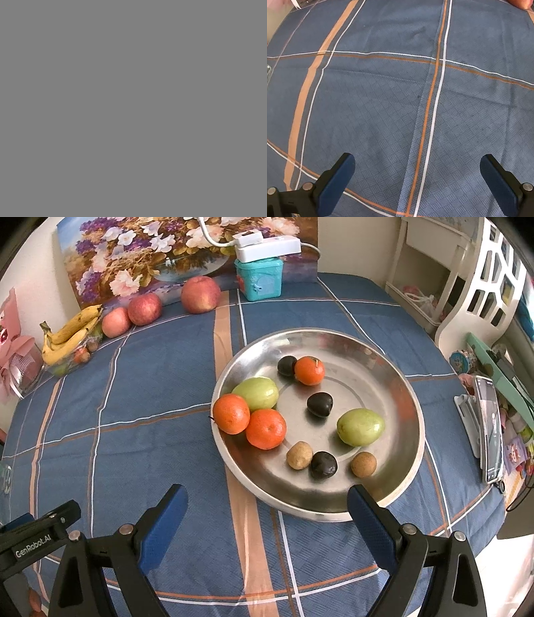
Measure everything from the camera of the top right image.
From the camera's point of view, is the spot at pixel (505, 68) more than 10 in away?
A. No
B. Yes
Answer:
A.
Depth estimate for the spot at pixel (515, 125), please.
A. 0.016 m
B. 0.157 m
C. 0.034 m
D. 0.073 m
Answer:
B.
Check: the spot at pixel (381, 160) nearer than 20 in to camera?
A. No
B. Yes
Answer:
B.
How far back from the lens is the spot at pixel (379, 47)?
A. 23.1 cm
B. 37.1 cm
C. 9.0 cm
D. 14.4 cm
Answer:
A.
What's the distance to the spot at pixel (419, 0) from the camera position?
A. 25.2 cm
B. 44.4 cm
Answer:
A.
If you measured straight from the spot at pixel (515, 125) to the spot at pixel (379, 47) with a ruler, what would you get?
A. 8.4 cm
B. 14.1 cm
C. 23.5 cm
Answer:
C.
